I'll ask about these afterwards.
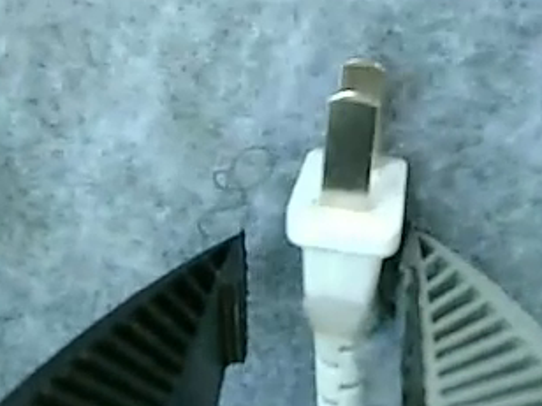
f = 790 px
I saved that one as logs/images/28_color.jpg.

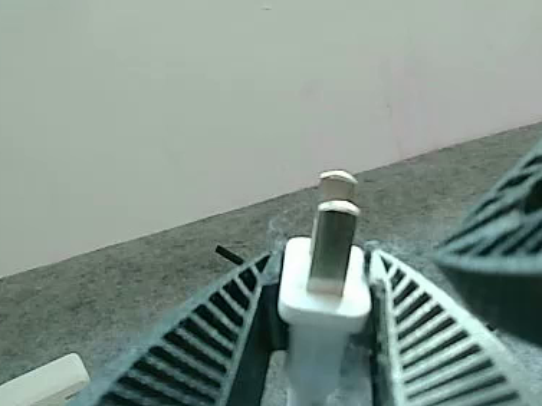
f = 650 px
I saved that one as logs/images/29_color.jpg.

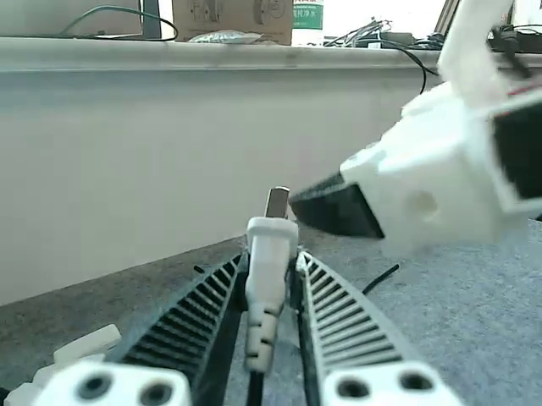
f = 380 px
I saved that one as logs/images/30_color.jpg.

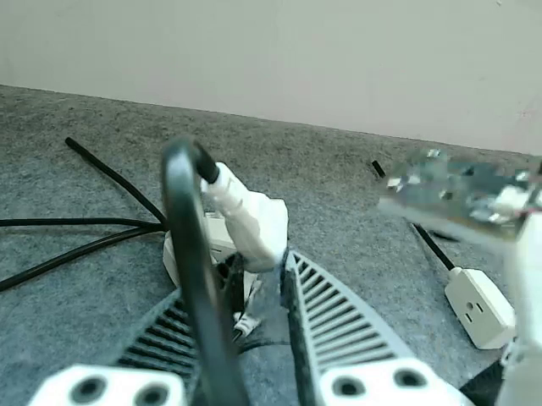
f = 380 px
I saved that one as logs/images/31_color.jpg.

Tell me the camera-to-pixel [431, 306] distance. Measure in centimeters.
26.9 cm

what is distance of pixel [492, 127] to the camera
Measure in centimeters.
44.7 cm

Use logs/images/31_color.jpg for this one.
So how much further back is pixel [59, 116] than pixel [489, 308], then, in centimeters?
8.0 cm

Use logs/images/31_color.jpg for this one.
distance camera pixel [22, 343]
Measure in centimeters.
19.1 cm

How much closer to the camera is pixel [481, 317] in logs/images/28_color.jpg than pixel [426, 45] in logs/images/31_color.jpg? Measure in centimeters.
26.3 cm

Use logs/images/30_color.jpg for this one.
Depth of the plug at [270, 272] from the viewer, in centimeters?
12.5 cm

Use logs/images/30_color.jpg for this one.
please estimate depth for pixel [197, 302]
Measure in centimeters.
10.5 cm

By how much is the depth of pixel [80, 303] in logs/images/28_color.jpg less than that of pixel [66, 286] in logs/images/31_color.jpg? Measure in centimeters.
5.2 cm

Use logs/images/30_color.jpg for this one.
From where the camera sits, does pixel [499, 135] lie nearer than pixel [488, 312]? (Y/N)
Y

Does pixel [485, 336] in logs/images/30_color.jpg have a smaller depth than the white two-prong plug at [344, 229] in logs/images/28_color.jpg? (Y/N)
N

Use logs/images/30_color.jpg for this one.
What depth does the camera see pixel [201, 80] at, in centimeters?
48.1 cm

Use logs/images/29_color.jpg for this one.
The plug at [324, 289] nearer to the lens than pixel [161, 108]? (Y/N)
Y

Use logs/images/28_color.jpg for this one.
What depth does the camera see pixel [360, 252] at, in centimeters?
12.9 cm

